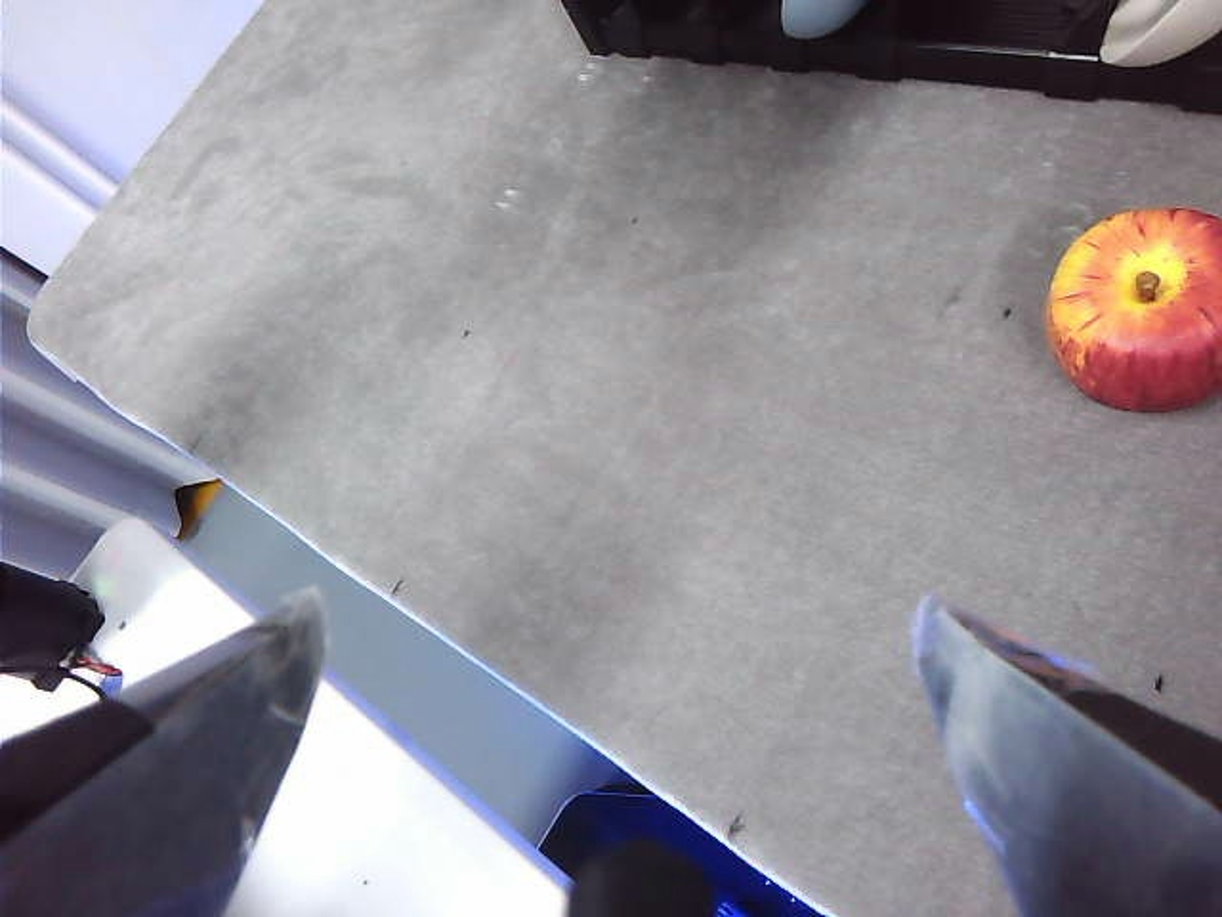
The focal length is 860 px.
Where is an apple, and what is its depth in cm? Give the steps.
Position in the image: (1140, 312)
Opposite edges: (1133, 211), (1133, 411)
Apparent size = 411 - 211 = 200 px
Real size ≈ 7.2 cm
Distance = focal length × real size / apparent size = 860 × 7.2 / 200 = 31.0 cm
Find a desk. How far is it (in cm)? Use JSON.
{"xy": [631, 365], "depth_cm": 46.1}
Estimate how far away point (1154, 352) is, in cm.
29.5
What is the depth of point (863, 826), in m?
0.322
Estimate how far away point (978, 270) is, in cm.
39.9
